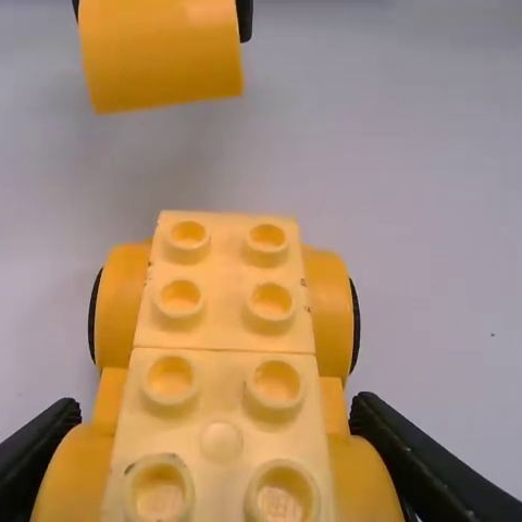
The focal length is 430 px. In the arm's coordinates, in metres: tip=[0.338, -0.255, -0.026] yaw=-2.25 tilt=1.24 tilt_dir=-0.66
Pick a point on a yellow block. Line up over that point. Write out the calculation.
Yellow block: pixel (162, 51)
Spot straight below the gripper: (215, 419)
Gap right in the picture ≈ -0.007 m
Gap up in the picture ≈ 0.048 m
Picture right, in the arm's axes = (cos(yaw), sin(yaw)) = (cos(-2.25), sin(-2.25)) = (-0.628, -0.778)
Picture up, in the arm's axes = (-sin(yaw), cos(yaw)) = (0.778, -0.628)
Move = gap right × picture right + gap up × picture up = -0.007 × (-0.628, -0.778) + 0.048 × (0.778, -0.628) = (0.042, -0.025) m
Target = tip + move = (0.338, -0.255) + (0.042, -0.025) = (0.380, -0.280) m
Distance to move = √(0.042² + (-0.025)²) = 0.049 m
Already lined up (within 0.02 m)? 0.049 ≥ 0.02, so no
